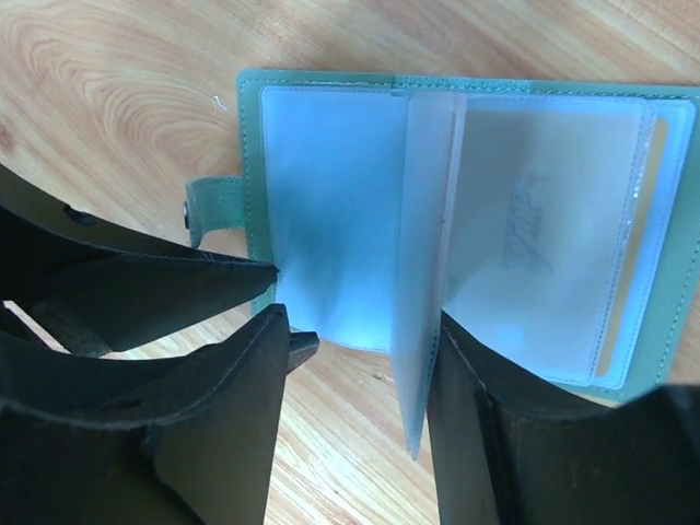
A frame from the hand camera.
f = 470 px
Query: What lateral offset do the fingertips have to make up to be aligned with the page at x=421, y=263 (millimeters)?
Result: Right by 26 mm.
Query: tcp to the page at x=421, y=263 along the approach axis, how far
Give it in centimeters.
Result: Approx. 0.7 cm.
